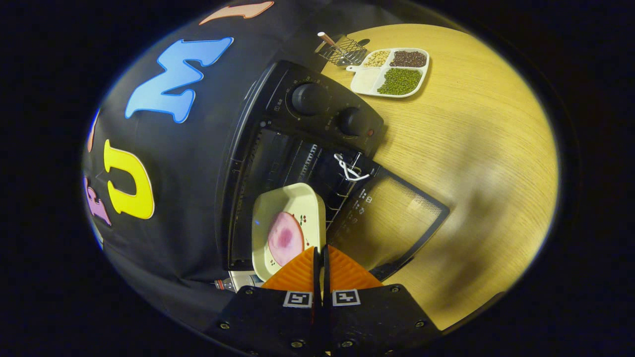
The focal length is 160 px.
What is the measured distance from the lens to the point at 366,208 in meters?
0.20

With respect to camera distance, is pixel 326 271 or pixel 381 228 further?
pixel 381 228

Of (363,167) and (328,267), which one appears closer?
(328,267)

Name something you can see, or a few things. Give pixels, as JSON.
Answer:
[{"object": "bench", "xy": [472, 163]}]

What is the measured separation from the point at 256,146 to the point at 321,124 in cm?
7.1

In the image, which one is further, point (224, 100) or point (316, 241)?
point (224, 100)

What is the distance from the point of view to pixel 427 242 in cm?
14.6

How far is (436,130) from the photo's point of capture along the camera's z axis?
155 mm

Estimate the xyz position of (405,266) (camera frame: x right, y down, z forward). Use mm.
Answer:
(113, 128, 159)

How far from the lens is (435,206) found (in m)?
0.12

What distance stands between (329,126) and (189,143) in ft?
1.40

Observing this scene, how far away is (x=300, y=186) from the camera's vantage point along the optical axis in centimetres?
16.6

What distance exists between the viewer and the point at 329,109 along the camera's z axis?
14.9cm

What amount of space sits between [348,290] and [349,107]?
0.619 feet

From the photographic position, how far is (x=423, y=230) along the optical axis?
128mm

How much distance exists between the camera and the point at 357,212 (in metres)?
0.20

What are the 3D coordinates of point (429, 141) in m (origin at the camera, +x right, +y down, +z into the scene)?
(0.142, -0.059, 0.163)

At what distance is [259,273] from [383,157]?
0.26 m
